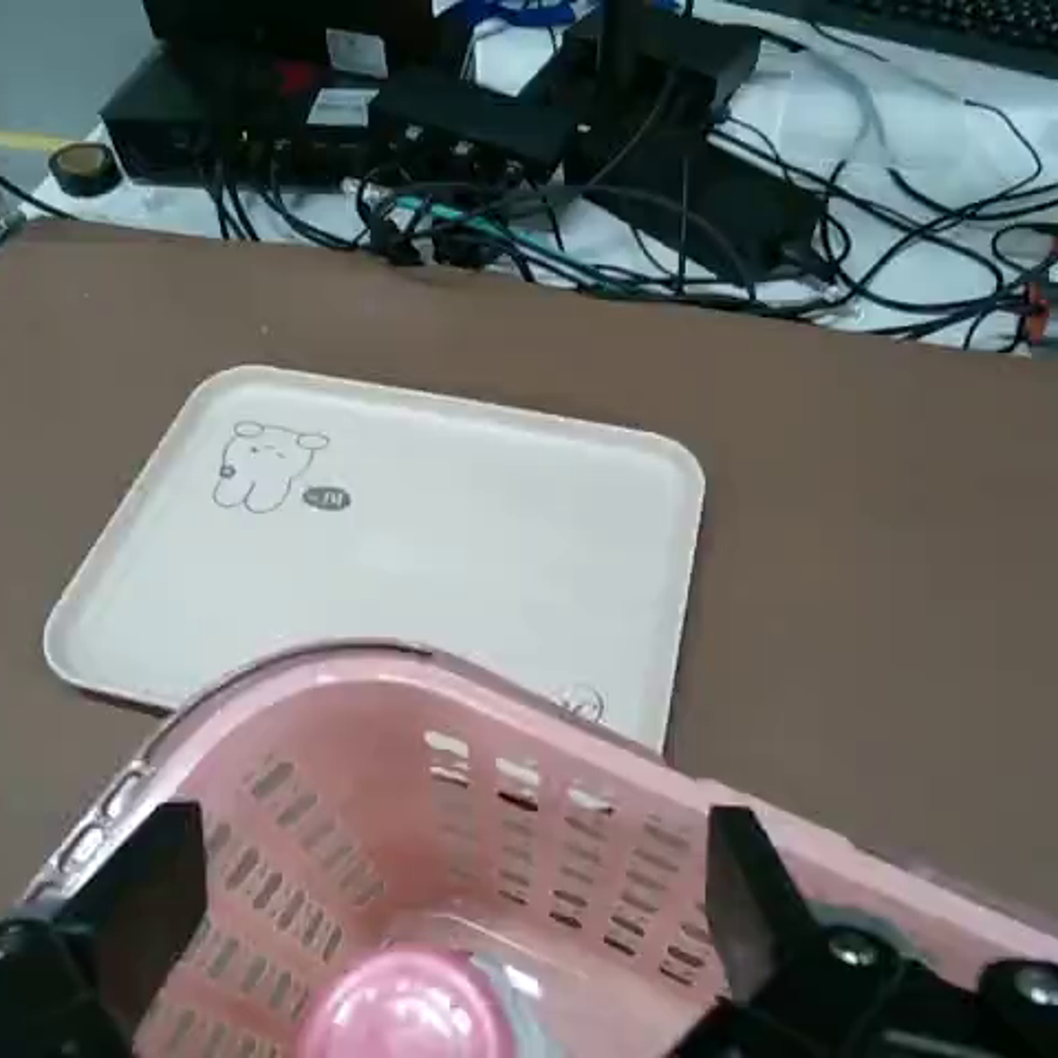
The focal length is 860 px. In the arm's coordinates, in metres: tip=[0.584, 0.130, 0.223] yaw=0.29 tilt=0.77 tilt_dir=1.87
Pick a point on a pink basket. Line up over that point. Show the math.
Pink basket: at (393, 794)
Going straight down, the gripper lands at: (499, 1008)
Error right in the picture ≈ -0.031 m
Error up in the picture ≈ 0.045 m
Picture right, in the arm's axes = (cos(yaw), sin(yaw)) = (cos(0.29), sin(0.29)) = (0.958, 0.286)
Picture up, in the arm's axes = (-sin(yaw), cos(yaw)) = (-0.286, 0.958)
Move = error right · picture right + error up · picture up = -0.031 · (0.958, 0.286) + 0.045 · (-0.286, 0.958) = (-0.043, 0.034) m
Goal = tip + move = (0.584, 0.130) + (-0.043, 0.034) = (0.541, 0.164) m
Length of the move = √((-0.043)² + 0.034²) = 0.055 m
Lined up before the move (within 0.02 m)? 0.055 ≥ 0.02, so no
